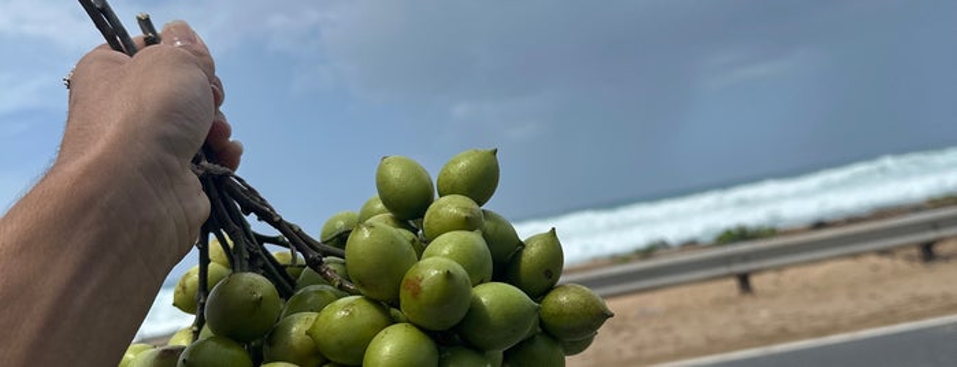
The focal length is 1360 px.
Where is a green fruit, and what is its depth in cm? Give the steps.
Position in the image: (497, 317)
Endpoints: (462, 336), (530, 299)
Size in pixels = sqrt((530 - 462)^2 + (336 - 299)^2) = 77 px
Actual size ≈ 3.2 cm
Depth = focal length * actual size / size in pixels = 1360 * 3.2 / 77 = 56.5 cm
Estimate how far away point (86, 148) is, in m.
0.55
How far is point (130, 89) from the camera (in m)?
0.58
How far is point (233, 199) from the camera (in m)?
0.61
